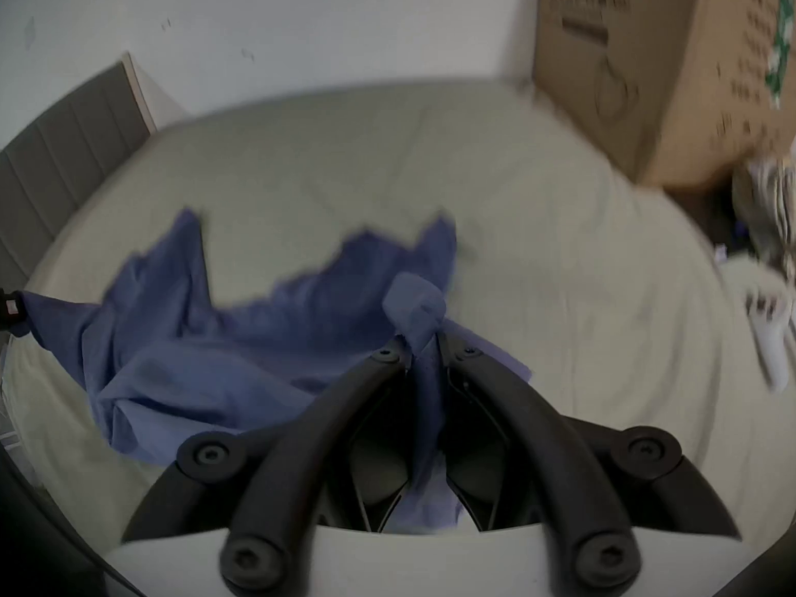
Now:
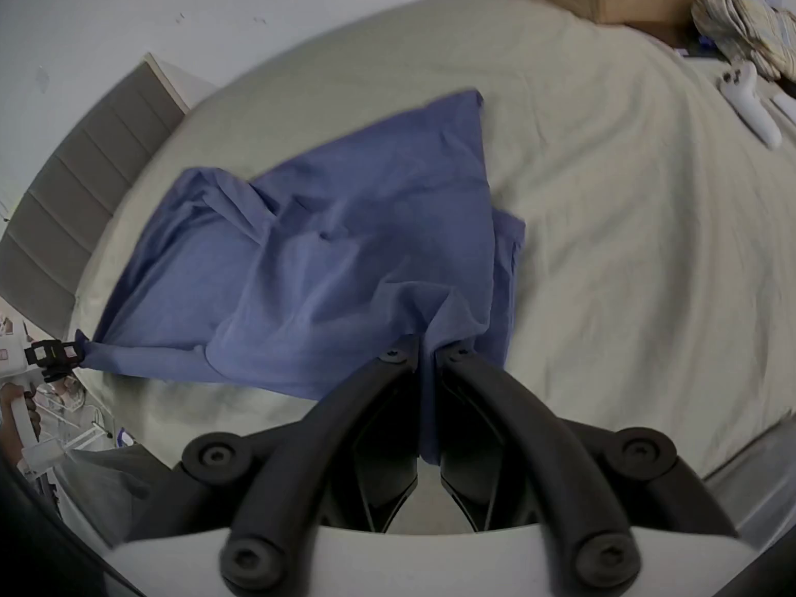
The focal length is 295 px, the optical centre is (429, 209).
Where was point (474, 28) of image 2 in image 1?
[495, 150]
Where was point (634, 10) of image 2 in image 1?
[678, 174]
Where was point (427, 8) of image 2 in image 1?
[437, 93]
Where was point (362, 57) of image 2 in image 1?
[357, 158]
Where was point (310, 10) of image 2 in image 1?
[306, 58]
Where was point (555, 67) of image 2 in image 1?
[590, 253]
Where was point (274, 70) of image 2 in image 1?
[251, 124]
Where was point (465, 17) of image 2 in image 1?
[483, 126]
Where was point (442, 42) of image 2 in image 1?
[457, 167]
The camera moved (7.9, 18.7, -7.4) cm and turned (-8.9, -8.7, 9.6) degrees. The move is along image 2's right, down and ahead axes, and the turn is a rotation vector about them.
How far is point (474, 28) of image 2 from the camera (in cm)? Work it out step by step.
In image 1: (495, 150)
Lens distortion: too large to triangulate
Depth ≈ 58.4 cm
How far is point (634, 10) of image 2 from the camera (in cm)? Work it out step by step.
In image 1: (678, 174)
Lens distortion: too large to triangulate
Depth ≈ 39.2 cm
